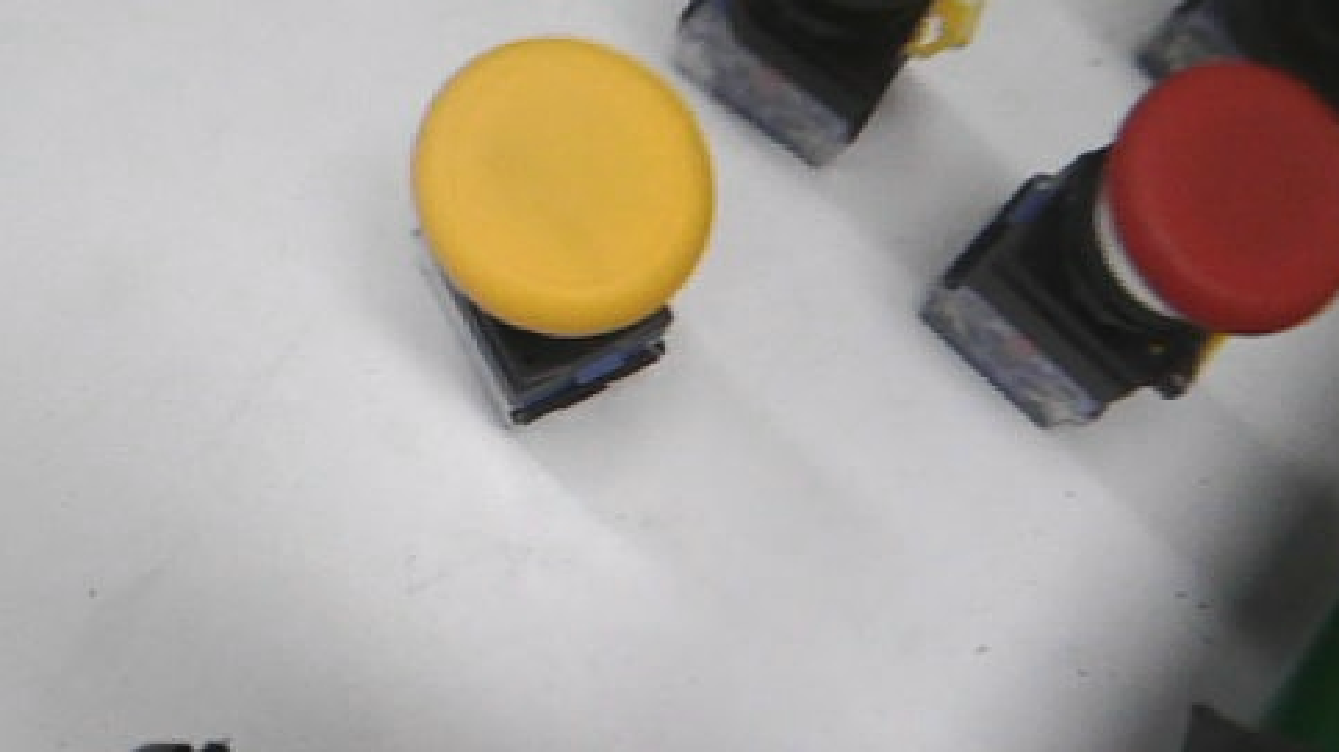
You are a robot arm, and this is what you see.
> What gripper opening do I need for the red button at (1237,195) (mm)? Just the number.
37
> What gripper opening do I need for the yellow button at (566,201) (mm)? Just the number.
37
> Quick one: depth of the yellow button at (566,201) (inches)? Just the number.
6.6
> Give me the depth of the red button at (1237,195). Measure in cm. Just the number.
18.6
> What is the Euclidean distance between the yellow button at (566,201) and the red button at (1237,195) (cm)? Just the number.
9.1
